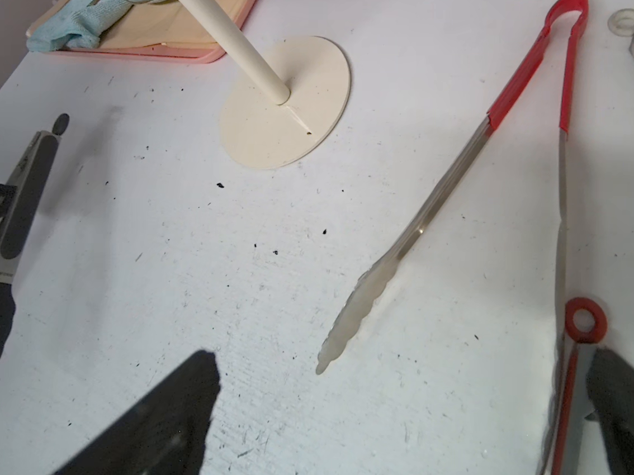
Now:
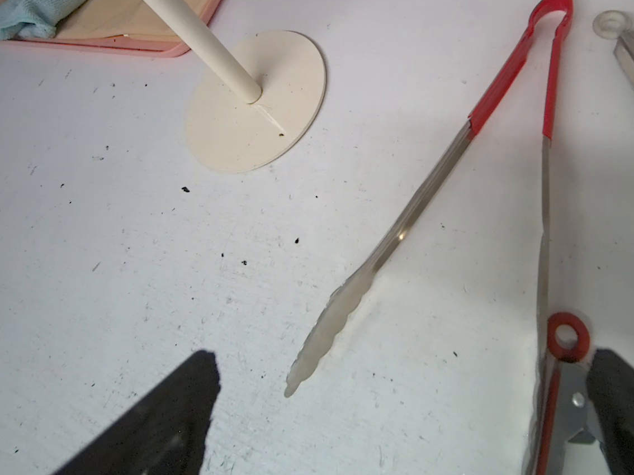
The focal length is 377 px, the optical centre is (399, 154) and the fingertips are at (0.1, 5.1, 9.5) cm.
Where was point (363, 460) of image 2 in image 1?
[389, 435]
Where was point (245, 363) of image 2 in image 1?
[277, 345]
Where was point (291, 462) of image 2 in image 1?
[321, 437]
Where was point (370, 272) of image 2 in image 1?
[394, 261]
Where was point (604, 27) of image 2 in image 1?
[619, 25]
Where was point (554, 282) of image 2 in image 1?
[571, 269]
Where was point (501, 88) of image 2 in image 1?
[518, 86]
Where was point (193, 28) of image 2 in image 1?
[228, 32]
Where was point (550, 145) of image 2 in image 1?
[567, 138]
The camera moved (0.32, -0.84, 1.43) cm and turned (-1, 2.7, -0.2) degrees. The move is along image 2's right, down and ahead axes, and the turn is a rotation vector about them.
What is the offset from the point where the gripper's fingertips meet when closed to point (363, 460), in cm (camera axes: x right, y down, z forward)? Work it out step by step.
Same point in image 1: (389, 435)
Lens distortion: small
Without the rotation = (389, 435) rotated by (1, -2.7, 0.2) degrees = (370, 425)
Shift in y = 425 - 460 = -35 px
Pixels from centre = 425 - 154 = 271 px
Depth = (focal length × move down - pixels from centre × move ahead) / shift = (377 × (-0.84) - 271 × 1.43) / (-35) = (-316.68 - 387.53) / (-35) = -704.21 / (-35) = 20.1 cm
Right of the camera ≈ -2.0 cm
Down from the camera ≈ 15.3 cm
Offset = (right, down, depth) - fingertips = (-2.0, 15.3, 20.1) - (0.1, 5.1, 9.5) = (-2.1, 10.2, 10.6) cm
Would the fingertips close on that exact spot? no
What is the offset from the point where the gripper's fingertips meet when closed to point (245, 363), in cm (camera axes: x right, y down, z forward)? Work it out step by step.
Same point in image 1: (277, 345)
Lens distortion: small
Without the rotation = (277, 345) rotated by (1, -2.7, 0.2) degrees = (258, 339)
Shift in y = 339 - 363 = -24 px
Pixels from centre = 339 - 154 = 185 px
Depth = (focal length × move down - pixels from centre × move ahead) / shift = (377 × (-0.84) - 185 × 1.43) / (-24) = (-316.68 - 264.55) / (-24) = -581.23 / (-24) = 24.2 cm
Right of the camera ≈ -10.0 cm
Down from the camera ≈ 12.6 cm
Offset = (right, down, depth) - fingertips = (-10.0, 12.6, 24.2) - (0.1, 5.1, 9.5) = (-10.1, 7.5, 14.7) cm
Would the fingertips close on that exact spot? no
